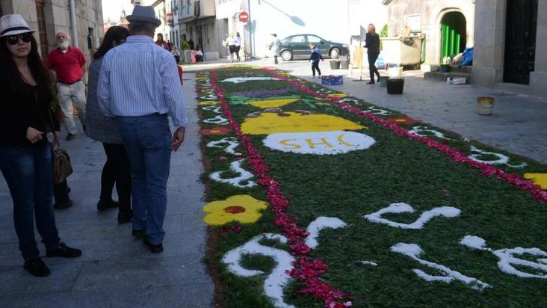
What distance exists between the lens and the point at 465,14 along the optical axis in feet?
58.4

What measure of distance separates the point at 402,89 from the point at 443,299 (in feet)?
34.8

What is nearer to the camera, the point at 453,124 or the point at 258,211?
the point at 258,211

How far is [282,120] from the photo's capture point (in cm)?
994

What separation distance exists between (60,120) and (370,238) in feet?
9.00

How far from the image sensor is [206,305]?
3382 millimetres

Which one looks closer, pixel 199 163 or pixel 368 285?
pixel 368 285

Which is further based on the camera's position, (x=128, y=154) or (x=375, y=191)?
(x=375, y=191)

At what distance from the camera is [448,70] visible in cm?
1722

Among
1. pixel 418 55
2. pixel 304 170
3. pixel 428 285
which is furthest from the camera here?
pixel 418 55

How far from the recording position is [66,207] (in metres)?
5.35

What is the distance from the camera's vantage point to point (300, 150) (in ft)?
24.6

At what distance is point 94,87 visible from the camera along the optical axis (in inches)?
184

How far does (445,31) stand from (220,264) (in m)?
17.2

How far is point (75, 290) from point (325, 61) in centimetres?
2713

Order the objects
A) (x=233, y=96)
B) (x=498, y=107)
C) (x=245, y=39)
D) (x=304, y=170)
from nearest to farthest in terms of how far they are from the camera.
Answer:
1. (x=304, y=170)
2. (x=498, y=107)
3. (x=233, y=96)
4. (x=245, y=39)

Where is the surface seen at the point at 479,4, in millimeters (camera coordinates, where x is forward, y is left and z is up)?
(14320, -5298, 3861)

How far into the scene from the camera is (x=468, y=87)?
48.4ft

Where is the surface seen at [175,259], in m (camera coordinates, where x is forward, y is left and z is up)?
(4.07, 0.72, -0.79)

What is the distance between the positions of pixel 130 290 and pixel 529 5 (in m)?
12.2

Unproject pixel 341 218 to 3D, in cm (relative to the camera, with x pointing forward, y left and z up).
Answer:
(474, -58, -55)

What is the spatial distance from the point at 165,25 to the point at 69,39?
61731 millimetres

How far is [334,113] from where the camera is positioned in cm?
1061
